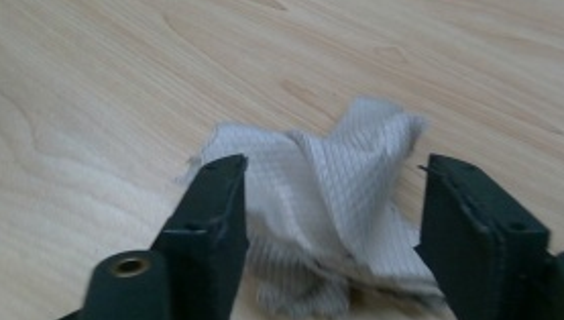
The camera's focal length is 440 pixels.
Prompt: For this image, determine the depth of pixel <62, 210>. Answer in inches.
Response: Looks like 7.8 in.

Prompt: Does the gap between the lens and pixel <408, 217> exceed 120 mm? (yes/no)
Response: yes

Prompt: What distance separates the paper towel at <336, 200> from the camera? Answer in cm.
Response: Looks like 15.0 cm.

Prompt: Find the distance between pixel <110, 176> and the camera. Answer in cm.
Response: Approximately 20.8 cm.

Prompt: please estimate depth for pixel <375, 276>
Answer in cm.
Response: Depth: 16.2 cm.

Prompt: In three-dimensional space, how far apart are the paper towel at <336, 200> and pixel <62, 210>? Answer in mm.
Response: The distance is about 125 mm.

